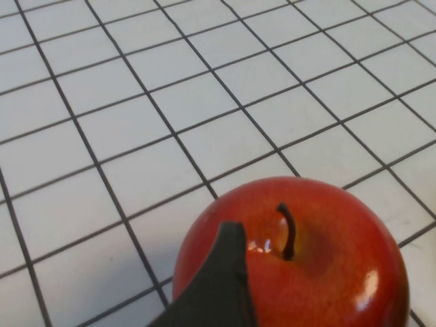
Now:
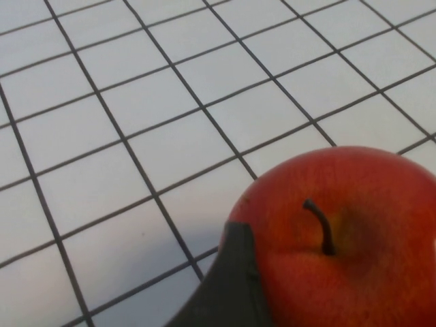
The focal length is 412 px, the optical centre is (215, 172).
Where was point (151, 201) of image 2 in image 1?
[121, 226]
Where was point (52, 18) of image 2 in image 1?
[33, 43]
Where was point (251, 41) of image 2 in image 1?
[223, 72]
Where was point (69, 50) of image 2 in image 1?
[48, 76]
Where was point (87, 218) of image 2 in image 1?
[58, 242]
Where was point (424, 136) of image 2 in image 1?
[380, 166]
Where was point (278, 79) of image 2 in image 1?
[246, 108]
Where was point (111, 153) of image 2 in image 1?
[84, 178]
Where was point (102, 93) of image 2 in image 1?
[78, 119]
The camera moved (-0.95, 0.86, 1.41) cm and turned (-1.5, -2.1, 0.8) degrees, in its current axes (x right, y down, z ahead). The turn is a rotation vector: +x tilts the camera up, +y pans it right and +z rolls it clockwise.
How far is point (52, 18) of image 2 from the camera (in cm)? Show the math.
Same point in image 1: (33, 43)
Lens distortion: small
Without the rotation = (33, 43) rotated by (1.5, 2.1, -0.8) degrees = (47, 36)
Parallax in y = 36 − 18 = 18 px
Pixels from centre = 36 − 172 = -136 px
Depth = (focal length × move down − pixels from centre × move ahead) ÷ parallax = (412 × 0.86 − (-136) × 1.41) ÷ 18 = (354.32 − (-191.76)) ÷ 18 = 546.08 ÷ 18 = 30.3 cm
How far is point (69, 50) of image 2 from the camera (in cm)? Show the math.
Same point in image 1: (48, 76)
Lens distortion: small
Without the rotation = (48, 76) rotated by (1.5, 2.1, -0.8) degrees = (63, 68)
Parallax in y = 68 − 50 = 18 px
Pixels from centre = 68 − 172 = -104 px
Depth = (focal length × move down − pixels from centre × move ahead) ÷ parallax = (412 × 0.86 − (-104) × 1.41) ÷ 18 = (354.32 − (-146.64)) ÷ 18 = 500.96 ÷ 18 = 27.8 cm
